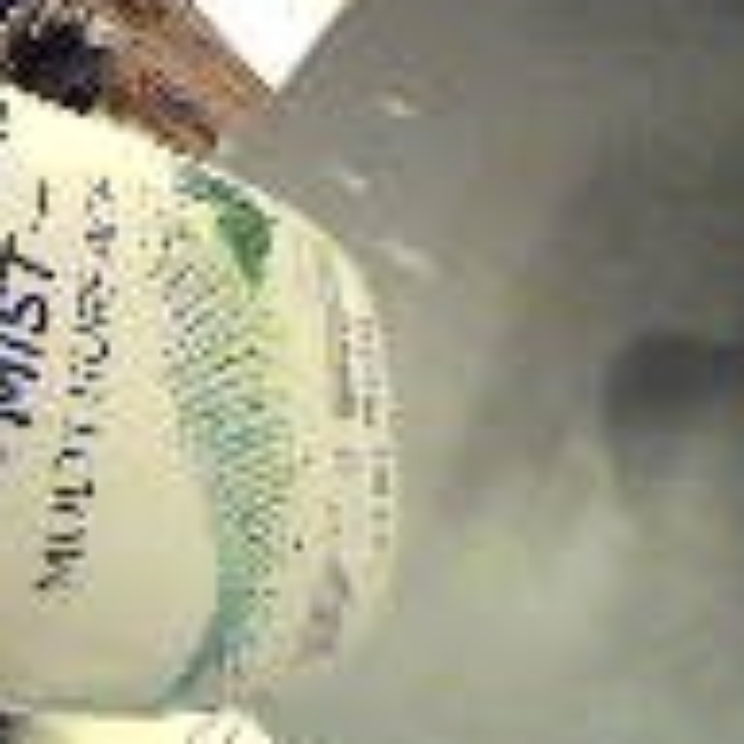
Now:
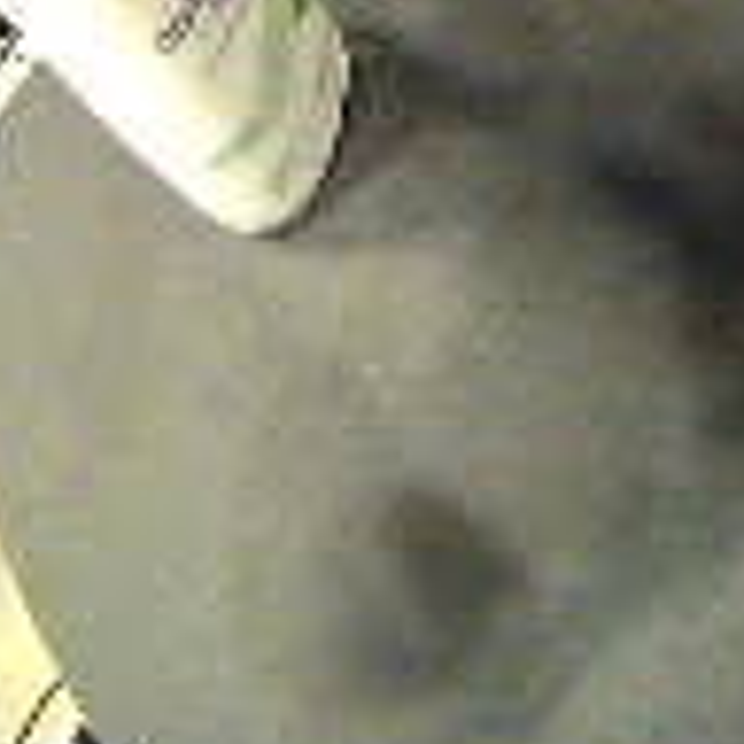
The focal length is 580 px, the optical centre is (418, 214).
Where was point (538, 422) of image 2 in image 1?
[557, 505]
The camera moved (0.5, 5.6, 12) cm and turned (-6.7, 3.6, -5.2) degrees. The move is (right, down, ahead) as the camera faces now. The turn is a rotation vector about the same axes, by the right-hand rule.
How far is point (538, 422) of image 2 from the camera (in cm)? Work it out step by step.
Same point in image 1: (557, 505)
Lens distortion: too large to triangulate
Depth ≈ 16.1 cm
